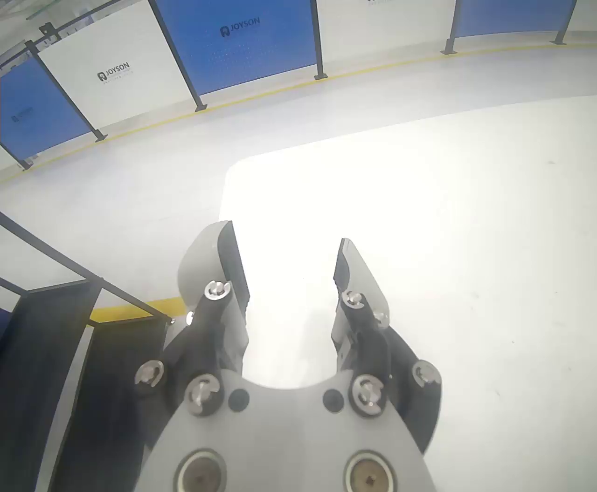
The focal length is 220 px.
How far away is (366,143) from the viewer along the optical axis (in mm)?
421

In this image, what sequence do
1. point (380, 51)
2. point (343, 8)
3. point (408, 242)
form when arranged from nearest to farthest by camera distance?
point (408, 242)
point (343, 8)
point (380, 51)

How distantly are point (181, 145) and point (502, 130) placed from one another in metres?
2.571

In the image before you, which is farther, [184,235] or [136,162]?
[136,162]

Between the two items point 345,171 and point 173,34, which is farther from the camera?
point 173,34

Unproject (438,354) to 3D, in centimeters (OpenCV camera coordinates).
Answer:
(13.8, 10.2, 20.2)

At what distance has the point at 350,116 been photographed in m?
1.930

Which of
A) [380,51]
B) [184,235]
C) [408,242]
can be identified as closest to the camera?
[408,242]

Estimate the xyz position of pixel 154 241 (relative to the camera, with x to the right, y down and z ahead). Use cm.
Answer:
(-93.9, -3.5, 152.2)

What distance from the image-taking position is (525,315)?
0.665 ft

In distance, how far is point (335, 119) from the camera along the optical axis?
1.938 metres

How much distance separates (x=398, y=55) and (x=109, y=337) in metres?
3.637

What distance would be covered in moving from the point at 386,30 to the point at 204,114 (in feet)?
7.256

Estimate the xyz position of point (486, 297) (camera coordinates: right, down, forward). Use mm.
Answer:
(204, 53, 221)

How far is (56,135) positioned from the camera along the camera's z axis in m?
2.827

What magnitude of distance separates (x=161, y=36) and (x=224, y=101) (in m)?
0.859

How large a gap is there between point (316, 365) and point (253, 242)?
0.190m

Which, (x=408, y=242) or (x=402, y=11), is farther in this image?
(x=402, y=11)

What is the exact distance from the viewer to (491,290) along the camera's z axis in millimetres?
224

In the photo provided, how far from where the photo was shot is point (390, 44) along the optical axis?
7.646 ft

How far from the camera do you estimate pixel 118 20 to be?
1.941 m

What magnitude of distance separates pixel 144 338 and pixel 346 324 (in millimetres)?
1114

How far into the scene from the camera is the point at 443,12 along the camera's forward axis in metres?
2.071
